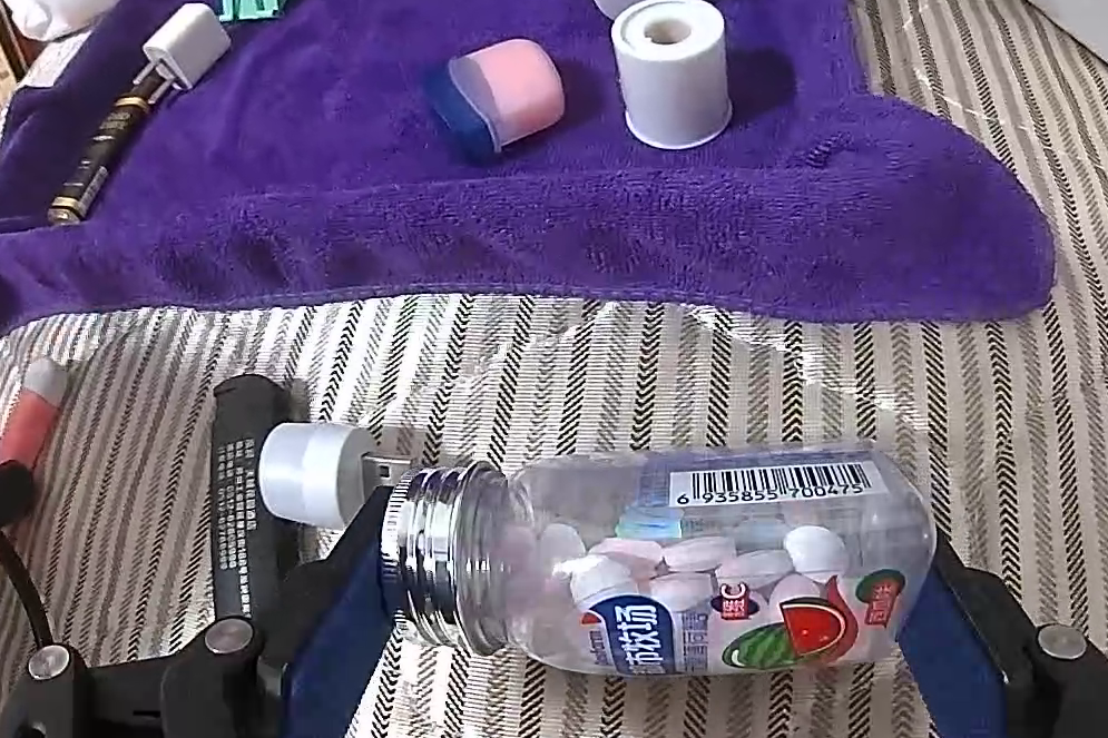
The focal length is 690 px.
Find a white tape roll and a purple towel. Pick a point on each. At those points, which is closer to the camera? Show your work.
White tape roll: at (666, 40), depth ≈ 16.9 cm
Purple towel: at (332, 196), depth ≈ 14.0 cm
Depths: 14.0 < 16.9
Closer to the camera: purple towel
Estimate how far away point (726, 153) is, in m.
0.18
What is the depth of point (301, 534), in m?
0.14
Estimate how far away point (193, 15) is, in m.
0.22
